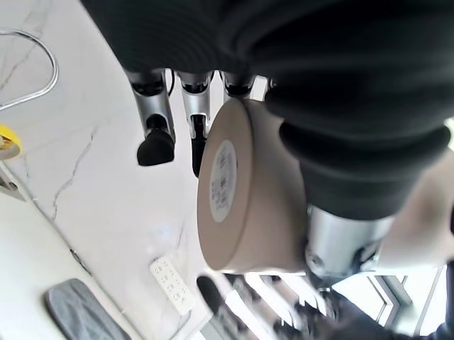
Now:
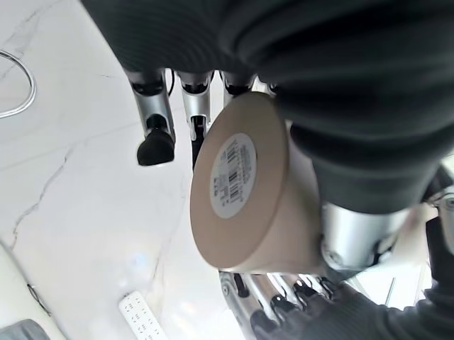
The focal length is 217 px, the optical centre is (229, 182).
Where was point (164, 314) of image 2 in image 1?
[189, 277]
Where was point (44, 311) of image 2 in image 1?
[86, 272]
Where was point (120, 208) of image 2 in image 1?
[144, 182]
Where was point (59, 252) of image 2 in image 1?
[94, 222]
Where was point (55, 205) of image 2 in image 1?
[87, 180]
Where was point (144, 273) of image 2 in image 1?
[170, 241]
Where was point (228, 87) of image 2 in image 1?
on the gripper
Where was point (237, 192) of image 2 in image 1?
moved
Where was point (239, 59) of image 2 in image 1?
on the gripper
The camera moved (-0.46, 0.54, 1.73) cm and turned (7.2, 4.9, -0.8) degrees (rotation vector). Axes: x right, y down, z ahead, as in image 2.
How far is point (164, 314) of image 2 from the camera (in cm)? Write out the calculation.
Same point in image 1: (189, 277)
Lens distortion: small
With the camera's turn undone = (189, 277) rotated by (-7.2, -4.9, 0.8) degrees = (164, 313)
Disparity in y = 313 − 314 = -1 px, too small to triangulate
Depth by eye ≈ 74.1 cm
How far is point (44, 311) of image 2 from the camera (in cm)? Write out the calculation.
Same point in image 1: (86, 272)
Lens distortion: small
With the camera's turn undone = (86, 272) rotated by (-7.2, -4.9, 0.8) degrees = (45, 311)
Disparity in x = 45 − 44 = 1 px, too small to triangulate
Depth by eye ≈ 59.0 cm
